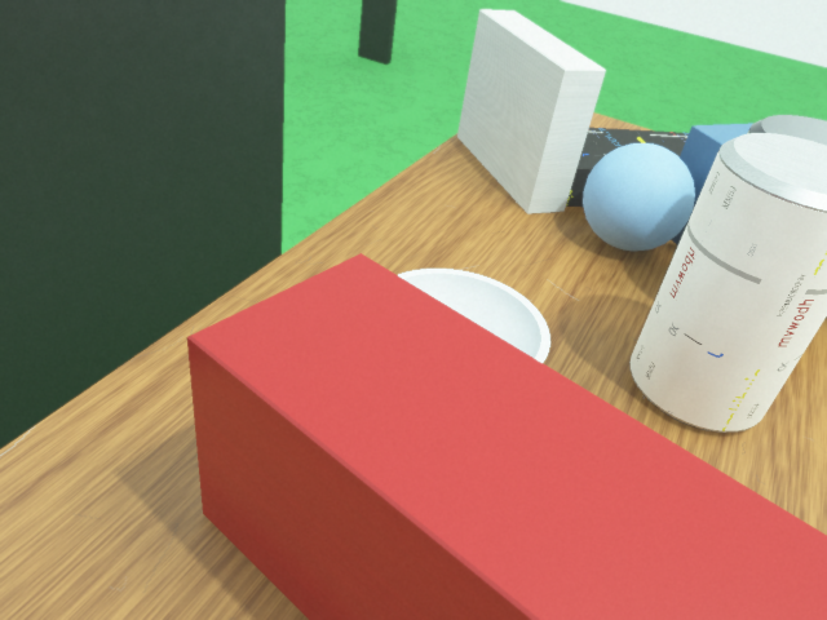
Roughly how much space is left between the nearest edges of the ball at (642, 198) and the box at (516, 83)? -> 0.014 m
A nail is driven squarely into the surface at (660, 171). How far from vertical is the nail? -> 34°
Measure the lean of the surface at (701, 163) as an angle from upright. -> 0°
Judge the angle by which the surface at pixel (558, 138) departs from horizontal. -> 90°
